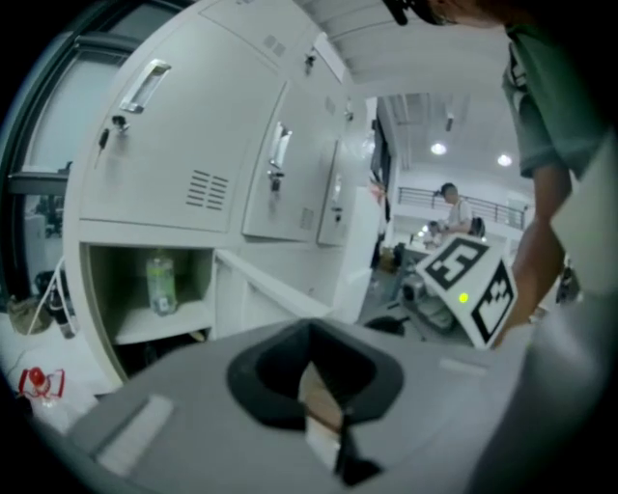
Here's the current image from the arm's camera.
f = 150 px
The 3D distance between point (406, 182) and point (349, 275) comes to 6.881 metres.
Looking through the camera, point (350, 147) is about 0.583 metres away.
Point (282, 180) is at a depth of 0.332 metres.
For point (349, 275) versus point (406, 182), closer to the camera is point (349, 275).
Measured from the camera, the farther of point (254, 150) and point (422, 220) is point (422, 220).
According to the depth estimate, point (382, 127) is 3.584 metres from the camera.
